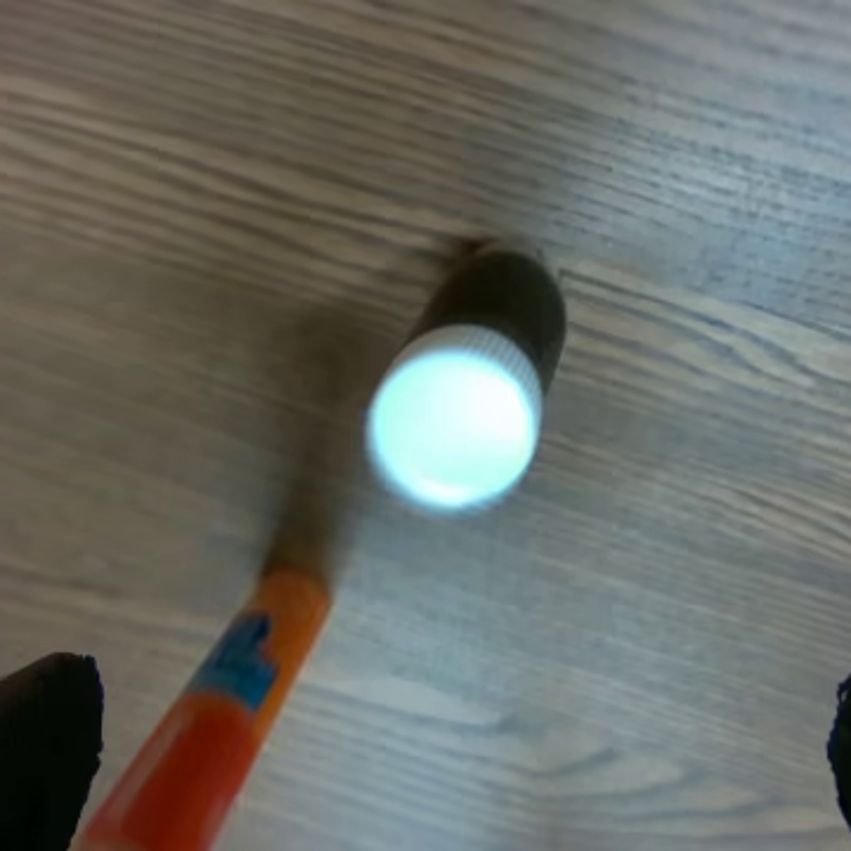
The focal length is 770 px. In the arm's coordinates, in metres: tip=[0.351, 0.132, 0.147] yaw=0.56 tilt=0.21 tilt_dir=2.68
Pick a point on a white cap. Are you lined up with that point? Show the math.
White cap: pixel (452, 417)
Where the gripper would land: (514, 400)
Offset right in the image ≈ -0.006 m
Offset up in the image ≈ 0.022 m (measured parallel to the ground, though from here the point appears below the landing spot)
Image right, in the arm's axes = (cos(yaw), sin(yaw)) = (cos(0.56), sin(0.56)) = (0.847, 0.531)
Image up, in the arm's axes = (-sin(yaw), cos(yaw)) = (-0.531, 0.847)
Move = offset right * image right + offset up * image up = -0.006 * (0.847, 0.531) + 0.022 * (-0.531, 0.847) = (-0.017, 0.015) m
New position = tip + move = (0.351, 0.132) + (-0.017, 0.015) = (0.334, 0.147) m
Length of the move = sqrt((-0.017)^2 + 0.015^2) = 0.023 m
Lined up (within 0.02 m)? 0.023 >= 0.02, so no
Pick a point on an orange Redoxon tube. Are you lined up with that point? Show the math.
Orange Redoxon tube: pixel (164, 811)
Where the gripper would land: (514, 400)
Offset right in the image ≈ -0.074 m
Offset up in the image ≈ -0.076 m
Image right, in the arm's axes = (cos(yaw), sin(yaw)) = (cos(0.56), sin(0.56)) = (0.847, 0.531)
Image up, in the arm's axes = (-sin(yaw), cos(yaw)) = (-0.531, 0.847)
Move = offset right * image right + offset up * image up = -0.074 * (0.847, 0.531) + (-0.076) * (-0.531, 0.847) = (-0.022, -0.104) m
New position = tip + move = (0.351, 0.132) + (-0.022, -0.104) = (0.329, 0.028) m
Length of the move = sqrt((-0.022)^2 + (-0.104)^2) = 0.106 m
Lined up (within 0.02 m)? 0.106 >= 0.02, so no
